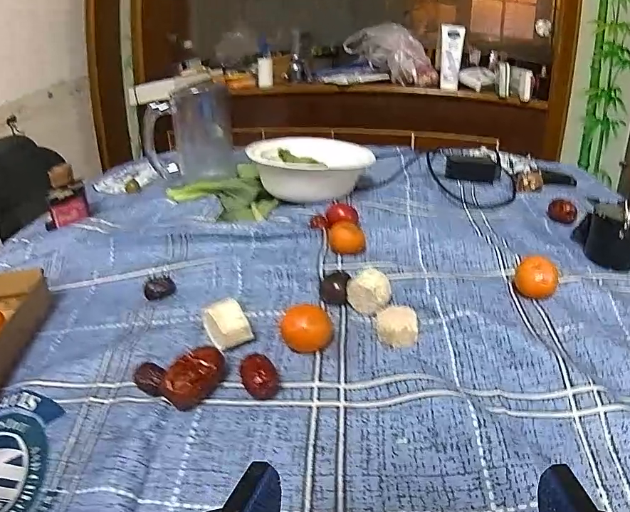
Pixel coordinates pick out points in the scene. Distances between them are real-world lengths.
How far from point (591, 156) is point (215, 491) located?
47.12 inches

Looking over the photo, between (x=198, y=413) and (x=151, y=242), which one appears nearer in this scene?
(x=198, y=413)

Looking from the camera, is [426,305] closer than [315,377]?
No

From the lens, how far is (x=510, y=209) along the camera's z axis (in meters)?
0.492

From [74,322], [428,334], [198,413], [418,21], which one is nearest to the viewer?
[198,413]

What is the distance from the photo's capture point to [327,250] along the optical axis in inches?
15.97

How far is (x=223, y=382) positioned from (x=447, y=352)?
145 mm

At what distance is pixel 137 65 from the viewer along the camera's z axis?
1.281 metres

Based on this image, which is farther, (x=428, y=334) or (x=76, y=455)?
(x=428, y=334)

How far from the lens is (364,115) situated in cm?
102.7

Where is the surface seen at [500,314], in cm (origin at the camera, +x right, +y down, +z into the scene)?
(13.7, 4.1, 30.2)

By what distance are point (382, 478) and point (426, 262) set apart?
0.223 metres

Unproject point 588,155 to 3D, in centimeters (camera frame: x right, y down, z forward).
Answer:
(71.2, -31.2, 100.4)

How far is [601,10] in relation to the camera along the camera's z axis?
32.28 inches

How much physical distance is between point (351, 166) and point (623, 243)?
293mm

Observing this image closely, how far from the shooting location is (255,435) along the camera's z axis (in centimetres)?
22.1

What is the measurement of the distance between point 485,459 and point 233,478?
128 mm

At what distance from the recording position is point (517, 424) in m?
0.208

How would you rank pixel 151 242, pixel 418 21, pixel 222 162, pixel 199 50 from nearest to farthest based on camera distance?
pixel 151 242 < pixel 222 162 < pixel 418 21 < pixel 199 50

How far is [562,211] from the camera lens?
447 mm

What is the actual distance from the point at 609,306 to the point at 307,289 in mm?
248

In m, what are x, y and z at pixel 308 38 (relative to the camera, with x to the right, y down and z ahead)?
(-0.049, -0.644, 1.178)

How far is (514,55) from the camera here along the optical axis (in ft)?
3.293
